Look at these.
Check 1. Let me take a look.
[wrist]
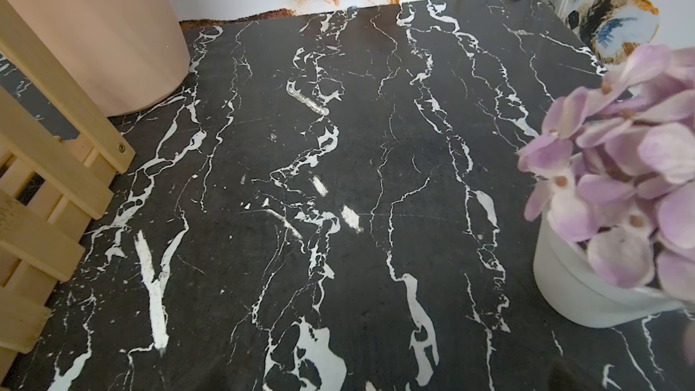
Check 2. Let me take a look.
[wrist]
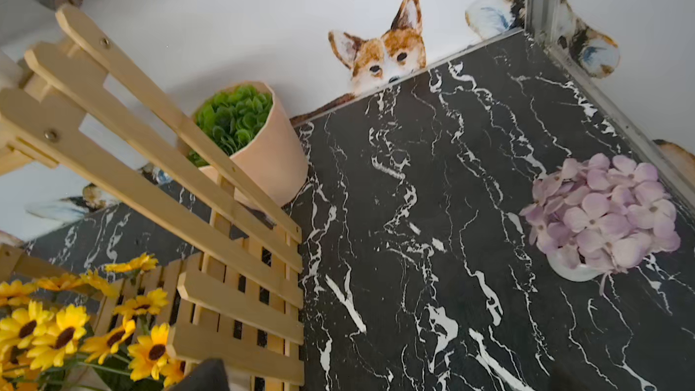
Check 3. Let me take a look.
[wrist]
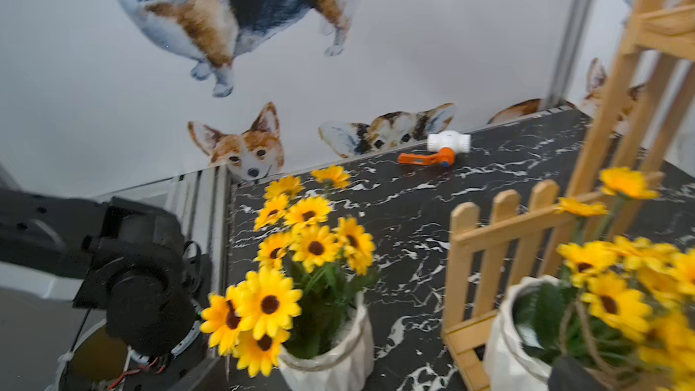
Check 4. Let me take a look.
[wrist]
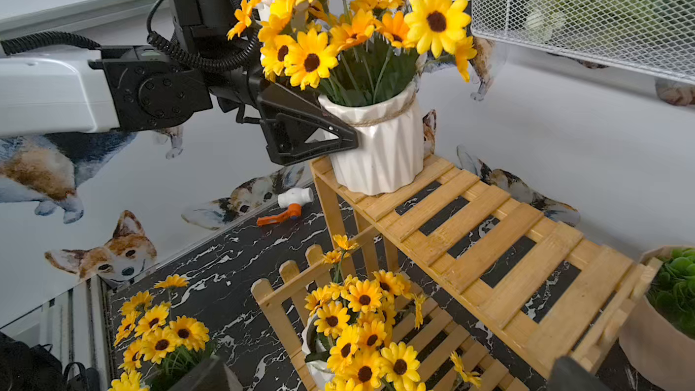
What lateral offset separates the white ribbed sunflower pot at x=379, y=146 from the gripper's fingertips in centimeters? 1.0 centimeters left, more or less.
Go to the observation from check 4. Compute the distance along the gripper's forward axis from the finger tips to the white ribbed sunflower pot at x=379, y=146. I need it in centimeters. Roughly 19.4 centimeters.
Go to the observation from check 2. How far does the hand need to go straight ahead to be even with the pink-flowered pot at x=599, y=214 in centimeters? Close to 13.9 centimeters.
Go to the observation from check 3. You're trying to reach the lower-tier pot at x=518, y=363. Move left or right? From what I can see, right.
